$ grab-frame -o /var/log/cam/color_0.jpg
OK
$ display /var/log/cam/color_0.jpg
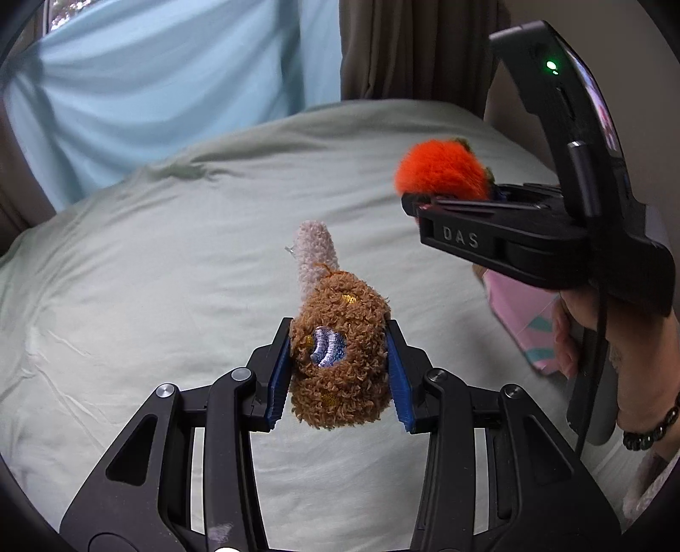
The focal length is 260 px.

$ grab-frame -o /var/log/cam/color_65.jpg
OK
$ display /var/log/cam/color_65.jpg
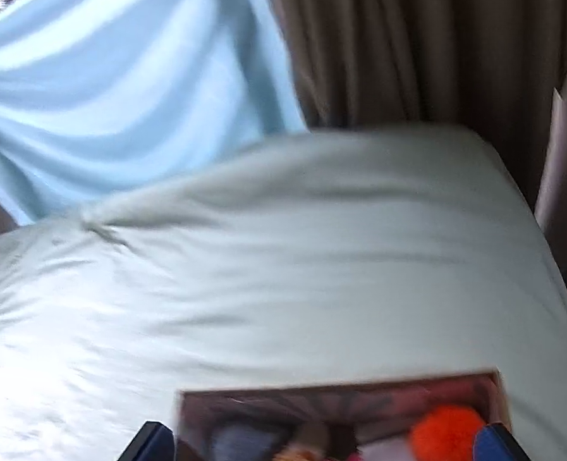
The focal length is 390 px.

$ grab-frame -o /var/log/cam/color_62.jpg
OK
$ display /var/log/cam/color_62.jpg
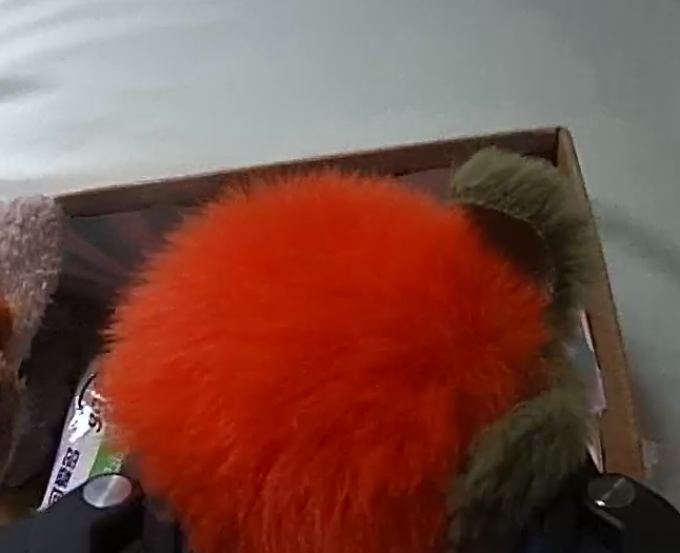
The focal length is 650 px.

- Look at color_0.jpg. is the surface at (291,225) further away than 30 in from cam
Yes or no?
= no
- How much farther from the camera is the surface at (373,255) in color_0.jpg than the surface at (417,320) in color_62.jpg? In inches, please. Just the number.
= 9.2
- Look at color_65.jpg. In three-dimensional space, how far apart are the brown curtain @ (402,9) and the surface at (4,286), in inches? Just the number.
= 43.4
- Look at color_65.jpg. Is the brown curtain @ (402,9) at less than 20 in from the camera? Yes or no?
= no
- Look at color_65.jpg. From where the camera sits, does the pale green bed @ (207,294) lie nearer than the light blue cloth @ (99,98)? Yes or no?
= yes
